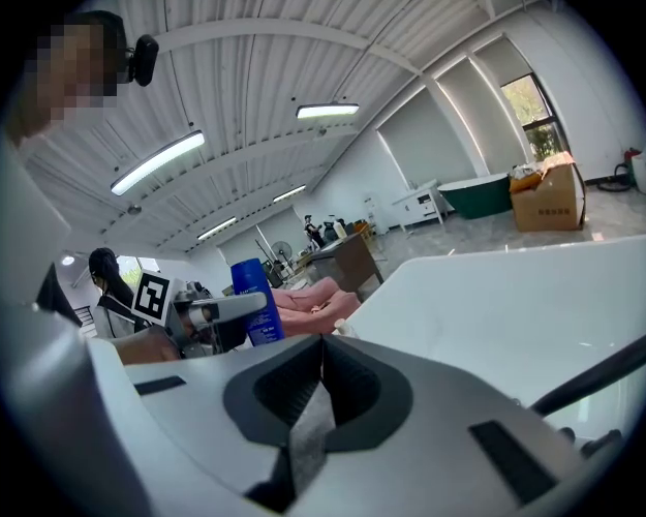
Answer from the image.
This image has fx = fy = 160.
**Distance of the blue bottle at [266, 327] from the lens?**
The range from the camera to the blue bottle at [266, 327] is 20.9 cm.

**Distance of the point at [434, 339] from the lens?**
The range from the camera to the point at [434, 339] is 78.8 cm.

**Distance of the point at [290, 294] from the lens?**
The range from the camera to the point at [290, 294] is 141.0 cm.

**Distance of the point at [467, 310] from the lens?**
The range from the camera to the point at [467, 310] is 63.9 cm.

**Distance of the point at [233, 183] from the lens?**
The range from the camera to the point at [233, 183] is 296.7 cm.

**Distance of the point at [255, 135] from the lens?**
The range from the camera to the point at [255, 135] is 202.9 cm.

